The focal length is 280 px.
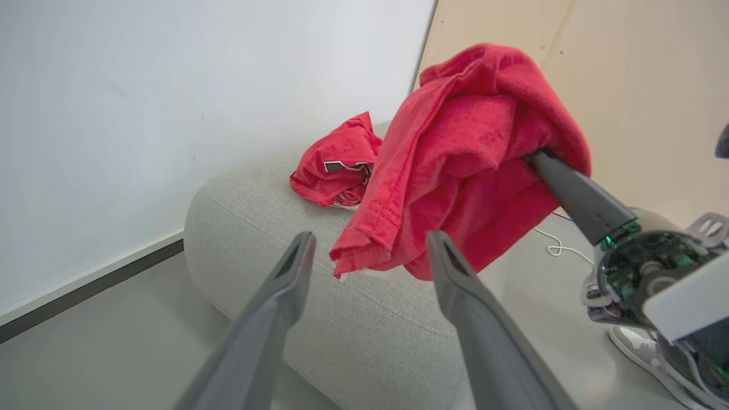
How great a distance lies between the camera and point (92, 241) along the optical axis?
1.848 ft

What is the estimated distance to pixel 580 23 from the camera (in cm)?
101.8

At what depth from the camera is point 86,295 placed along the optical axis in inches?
23.16

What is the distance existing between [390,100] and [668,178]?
124.0 centimetres

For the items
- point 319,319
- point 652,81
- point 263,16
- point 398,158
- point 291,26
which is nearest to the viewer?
point 398,158

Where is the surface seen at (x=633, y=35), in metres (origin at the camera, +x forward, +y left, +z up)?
(0.955, -0.989, 0.669)

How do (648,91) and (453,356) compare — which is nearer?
(453,356)

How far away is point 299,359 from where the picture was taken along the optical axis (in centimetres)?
45.3

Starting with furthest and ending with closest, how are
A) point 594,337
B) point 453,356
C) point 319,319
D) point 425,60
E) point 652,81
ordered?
point 425,60
point 652,81
point 594,337
point 319,319
point 453,356

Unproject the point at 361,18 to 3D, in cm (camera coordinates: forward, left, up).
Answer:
(95.4, 1.1, 69.5)

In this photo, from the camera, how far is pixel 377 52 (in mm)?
1125

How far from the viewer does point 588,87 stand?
1.09 meters

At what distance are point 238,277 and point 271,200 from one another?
0.14 m

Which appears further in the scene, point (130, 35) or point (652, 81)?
point (652, 81)

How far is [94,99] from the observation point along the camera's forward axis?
466 millimetres

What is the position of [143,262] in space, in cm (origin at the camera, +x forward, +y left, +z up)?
(67.8, 55.8, -11.5)

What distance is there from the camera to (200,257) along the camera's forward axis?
1.633 feet

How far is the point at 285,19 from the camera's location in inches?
28.21

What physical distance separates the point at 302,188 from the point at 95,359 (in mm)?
529

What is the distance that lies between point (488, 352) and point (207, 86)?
0.77 metres

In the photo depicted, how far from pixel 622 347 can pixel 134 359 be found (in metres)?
1.26

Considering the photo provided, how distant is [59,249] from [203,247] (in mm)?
324

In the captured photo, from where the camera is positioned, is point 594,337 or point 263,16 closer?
point 263,16
